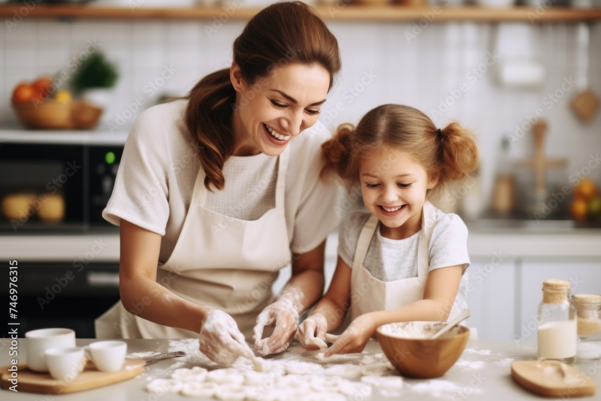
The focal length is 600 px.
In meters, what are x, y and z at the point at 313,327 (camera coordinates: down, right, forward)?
(0.27, 0.03, 1.28)

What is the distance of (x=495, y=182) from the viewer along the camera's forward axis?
10.2ft

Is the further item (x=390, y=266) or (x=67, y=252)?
(x=67, y=252)

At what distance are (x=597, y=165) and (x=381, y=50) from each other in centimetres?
127

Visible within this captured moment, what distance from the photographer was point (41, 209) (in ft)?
8.46

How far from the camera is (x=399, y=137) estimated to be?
1417 mm

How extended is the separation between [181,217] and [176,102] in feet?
1.01

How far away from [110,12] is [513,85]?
2.05 meters

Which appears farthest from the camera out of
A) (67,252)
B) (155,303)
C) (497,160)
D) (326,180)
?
(497,160)

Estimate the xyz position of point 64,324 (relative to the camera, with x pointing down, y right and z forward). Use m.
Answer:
(0.52, -0.99, 2.49)

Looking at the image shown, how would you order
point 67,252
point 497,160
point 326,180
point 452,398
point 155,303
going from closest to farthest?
1. point 452,398
2. point 155,303
3. point 326,180
4. point 67,252
5. point 497,160

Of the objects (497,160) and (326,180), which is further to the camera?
(497,160)

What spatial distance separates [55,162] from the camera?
2580mm

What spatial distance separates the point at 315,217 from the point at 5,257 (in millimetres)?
1545

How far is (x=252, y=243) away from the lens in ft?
5.06

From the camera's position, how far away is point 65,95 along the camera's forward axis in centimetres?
267

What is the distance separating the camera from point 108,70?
2.91 meters

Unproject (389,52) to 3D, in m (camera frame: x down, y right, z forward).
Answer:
(-0.77, 0.46, 3.10)

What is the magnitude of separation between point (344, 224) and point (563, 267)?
54.3 inches

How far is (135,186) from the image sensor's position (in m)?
1.41

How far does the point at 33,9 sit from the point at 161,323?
2106 mm

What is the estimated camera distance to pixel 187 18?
298 centimetres

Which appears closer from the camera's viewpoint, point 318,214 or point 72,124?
point 318,214
